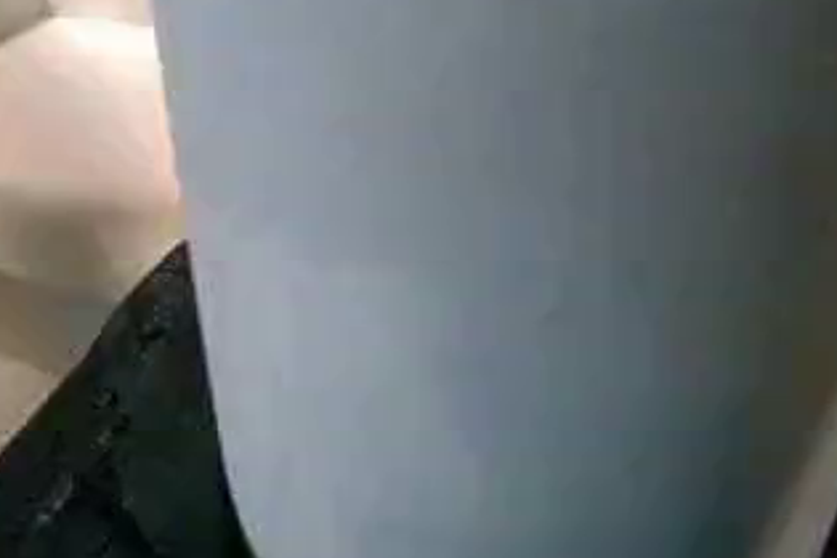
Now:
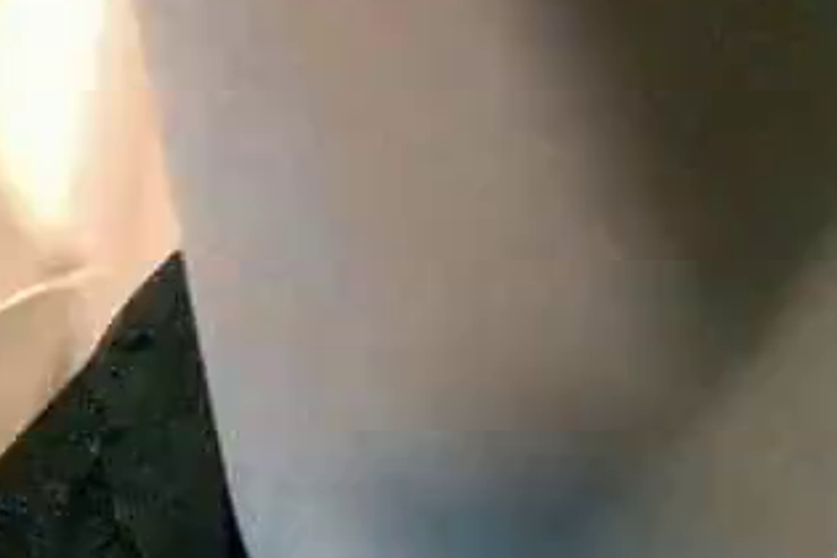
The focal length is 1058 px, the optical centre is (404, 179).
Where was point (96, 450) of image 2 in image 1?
on the gripper
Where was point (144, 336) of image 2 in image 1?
on the gripper
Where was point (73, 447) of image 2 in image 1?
on the gripper
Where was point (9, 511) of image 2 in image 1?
on the gripper
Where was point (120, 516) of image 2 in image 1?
on the gripper
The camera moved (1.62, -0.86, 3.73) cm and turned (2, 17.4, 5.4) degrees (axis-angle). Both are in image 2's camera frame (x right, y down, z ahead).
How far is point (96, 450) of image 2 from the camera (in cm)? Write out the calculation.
In image 1: it moves with the camera, so can't triangulate
Estimated depth ≈ 7.0 cm
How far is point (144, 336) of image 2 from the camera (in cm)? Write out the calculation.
In image 1: it moves with the camera, so can't triangulate
Estimated depth ≈ 8.0 cm
